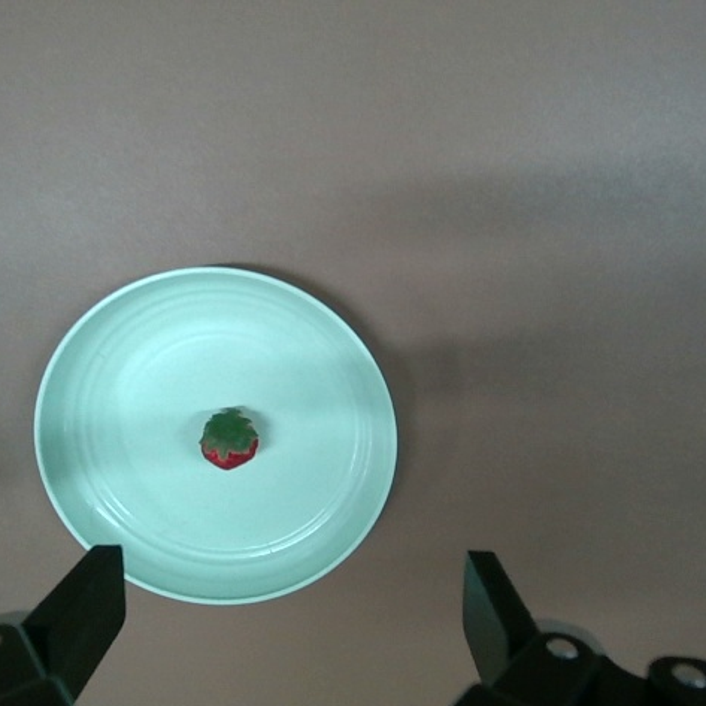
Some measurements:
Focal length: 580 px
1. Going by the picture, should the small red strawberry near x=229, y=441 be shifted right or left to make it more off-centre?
Left.
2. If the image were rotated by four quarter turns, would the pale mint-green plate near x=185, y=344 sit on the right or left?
Left.
